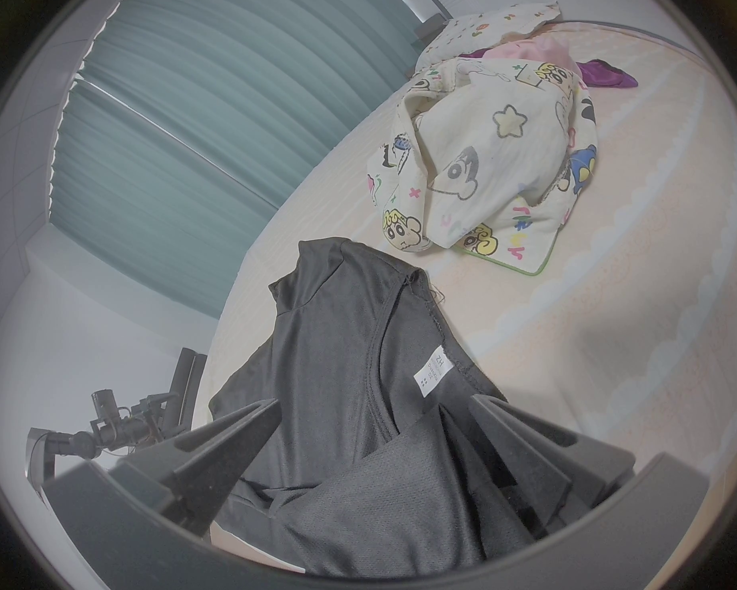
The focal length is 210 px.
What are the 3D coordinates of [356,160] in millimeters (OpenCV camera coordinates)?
(-34, -365, 504)

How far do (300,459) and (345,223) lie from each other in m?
0.332

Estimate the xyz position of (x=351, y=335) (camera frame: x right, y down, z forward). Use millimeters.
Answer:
(-16, 40, 201)

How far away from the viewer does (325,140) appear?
1198 millimetres

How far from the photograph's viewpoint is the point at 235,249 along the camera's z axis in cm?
164.8

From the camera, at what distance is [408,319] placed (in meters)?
0.168

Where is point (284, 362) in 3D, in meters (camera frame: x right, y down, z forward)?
(-0.110, 0.088, 0.252)

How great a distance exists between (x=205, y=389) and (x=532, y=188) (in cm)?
97.1

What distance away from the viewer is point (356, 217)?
0.320 m

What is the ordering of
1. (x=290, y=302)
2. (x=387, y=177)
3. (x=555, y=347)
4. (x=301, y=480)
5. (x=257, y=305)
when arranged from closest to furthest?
(x=555, y=347) < (x=301, y=480) < (x=387, y=177) < (x=290, y=302) < (x=257, y=305)

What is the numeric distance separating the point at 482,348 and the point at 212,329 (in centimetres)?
276.9

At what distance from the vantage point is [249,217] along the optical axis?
1.479 metres

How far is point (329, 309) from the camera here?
25.0 centimetres

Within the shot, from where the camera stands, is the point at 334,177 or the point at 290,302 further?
the point at 334,177

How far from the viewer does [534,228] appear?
11.3cm

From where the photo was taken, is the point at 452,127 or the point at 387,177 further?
the point at 387,177

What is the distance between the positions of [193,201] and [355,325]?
1881 millimetres

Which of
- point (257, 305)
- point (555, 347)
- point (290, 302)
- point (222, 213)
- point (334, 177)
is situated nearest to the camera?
point (555, 347)

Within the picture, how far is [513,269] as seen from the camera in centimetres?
12.8

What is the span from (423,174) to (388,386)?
0.518ft

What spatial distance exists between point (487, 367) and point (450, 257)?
9.5 centimetres

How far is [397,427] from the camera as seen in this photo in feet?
0.431
